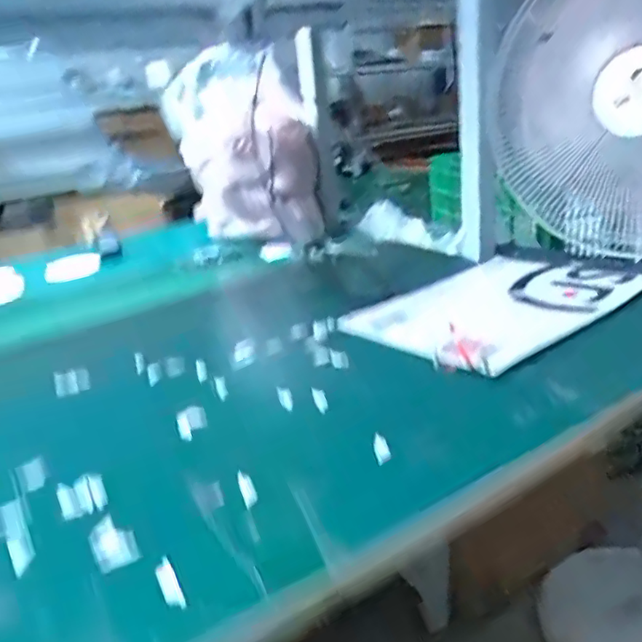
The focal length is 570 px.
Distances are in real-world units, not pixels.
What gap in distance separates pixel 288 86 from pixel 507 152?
0.590m

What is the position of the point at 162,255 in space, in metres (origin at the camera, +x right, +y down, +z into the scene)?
(-0.309, -0.129, 1.119)

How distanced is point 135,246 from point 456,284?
2.267 ft

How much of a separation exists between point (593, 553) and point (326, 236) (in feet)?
2.839

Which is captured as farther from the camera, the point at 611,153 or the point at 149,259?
the point at 149,259

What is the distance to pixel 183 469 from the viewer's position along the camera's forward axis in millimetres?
715

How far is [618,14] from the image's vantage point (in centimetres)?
71.1

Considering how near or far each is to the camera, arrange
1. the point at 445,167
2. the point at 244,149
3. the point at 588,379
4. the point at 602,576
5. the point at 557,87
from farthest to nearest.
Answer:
the point at 445,167 > the point at 602,576 > the point at 244,149 > the point at 557,87 > the point at 588,379

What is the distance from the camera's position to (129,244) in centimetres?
119.3

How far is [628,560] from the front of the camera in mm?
1154

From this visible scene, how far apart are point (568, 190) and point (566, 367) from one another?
376mm

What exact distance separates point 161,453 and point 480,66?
67.0 centimetres

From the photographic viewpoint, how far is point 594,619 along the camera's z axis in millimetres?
1127

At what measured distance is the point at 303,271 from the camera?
3.306 ft

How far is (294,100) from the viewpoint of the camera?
123.8 centimetres

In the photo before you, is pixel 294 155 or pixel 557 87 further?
pixel 294 155

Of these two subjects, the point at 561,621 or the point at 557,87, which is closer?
the point at 557,87

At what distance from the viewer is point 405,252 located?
1099mm

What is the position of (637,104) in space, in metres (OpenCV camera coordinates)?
(0.370, -0.253, 0.669)

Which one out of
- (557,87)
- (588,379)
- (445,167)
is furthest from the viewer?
(445,167)

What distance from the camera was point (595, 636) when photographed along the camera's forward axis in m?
1.106

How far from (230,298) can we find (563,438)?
617 millimetres

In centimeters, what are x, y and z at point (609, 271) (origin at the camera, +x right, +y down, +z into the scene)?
(36.4, -6.2, 72.3)
